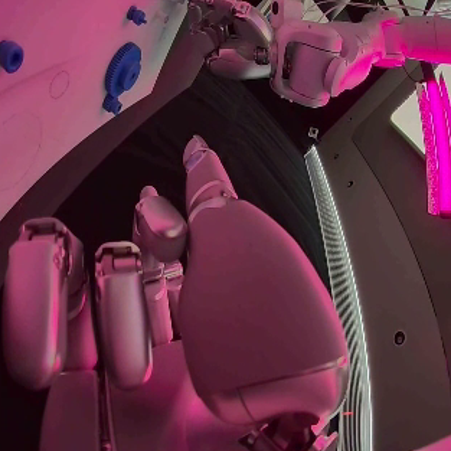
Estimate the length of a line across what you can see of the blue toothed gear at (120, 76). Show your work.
Physical size: about 7.7 cm
Endpoints: (105, 108), (136, 45)
Size in the image = sqrt((136 - 105)^2 + (108 - 45)^2) = 70 px
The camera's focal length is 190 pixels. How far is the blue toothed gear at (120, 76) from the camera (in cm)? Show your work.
Distance = focal length * physical size / size in the image = 190 * 7.7 / 70 = 20.9 cm
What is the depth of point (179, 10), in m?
0.237
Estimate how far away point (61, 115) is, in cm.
15.6
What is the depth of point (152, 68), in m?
0.298
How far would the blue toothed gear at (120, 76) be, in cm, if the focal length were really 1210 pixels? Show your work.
Distance = focal length * physical size / size in the image = 1210 * 7.7 / 70 = 133.1 cm
